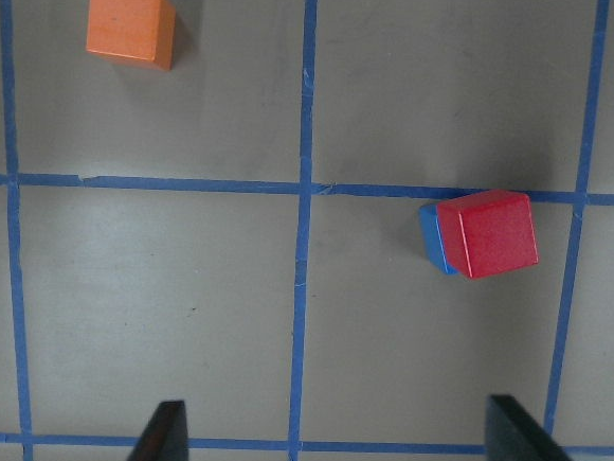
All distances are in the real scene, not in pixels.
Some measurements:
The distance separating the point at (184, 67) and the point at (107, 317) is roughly 9.0 inches.
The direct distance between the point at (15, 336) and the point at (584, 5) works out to 22.2 inches.
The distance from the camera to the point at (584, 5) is 15.9 inches.
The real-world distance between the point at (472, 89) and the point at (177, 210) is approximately 10.6 inches.
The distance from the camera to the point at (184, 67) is 15.7 inches.
